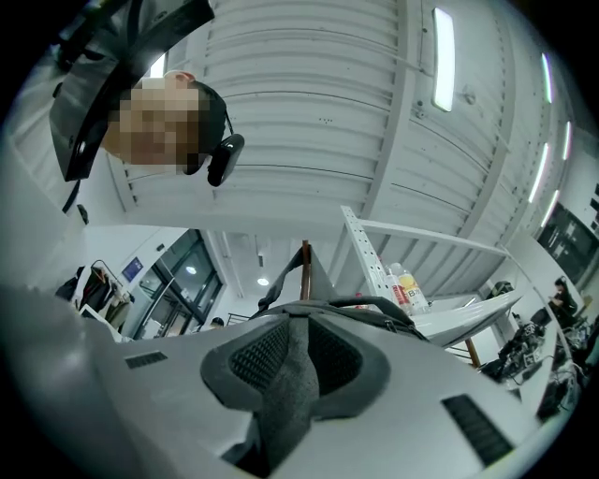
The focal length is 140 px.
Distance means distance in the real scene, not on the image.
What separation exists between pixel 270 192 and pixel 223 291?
16.956 ft

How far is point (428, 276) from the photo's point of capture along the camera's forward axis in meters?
0.749

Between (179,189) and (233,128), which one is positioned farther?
(179,189)

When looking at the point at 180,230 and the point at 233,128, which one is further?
the point at 180,230

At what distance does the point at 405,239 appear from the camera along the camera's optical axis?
584 mm

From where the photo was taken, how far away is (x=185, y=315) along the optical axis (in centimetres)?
342.9

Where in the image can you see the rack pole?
(305, 271)

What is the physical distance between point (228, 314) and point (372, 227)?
6422 millimetres

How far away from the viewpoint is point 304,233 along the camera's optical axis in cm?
149.4

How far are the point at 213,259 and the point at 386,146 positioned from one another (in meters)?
5.355

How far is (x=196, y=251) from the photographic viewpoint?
3.956 meters

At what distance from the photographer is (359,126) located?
105.6 cm

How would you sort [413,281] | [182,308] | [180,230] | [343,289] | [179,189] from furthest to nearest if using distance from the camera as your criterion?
[182,308], [180,230], [179,189], [343,289], [413,281]

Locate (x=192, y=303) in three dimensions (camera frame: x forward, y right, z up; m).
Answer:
(3.541, -3.282, -1.908)

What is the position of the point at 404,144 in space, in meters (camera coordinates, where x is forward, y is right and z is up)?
(1.081, 1.072, 0.988)

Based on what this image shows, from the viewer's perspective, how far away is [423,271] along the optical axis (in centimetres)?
72.0

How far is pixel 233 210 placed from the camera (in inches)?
57.76

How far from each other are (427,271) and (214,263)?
552.6cm
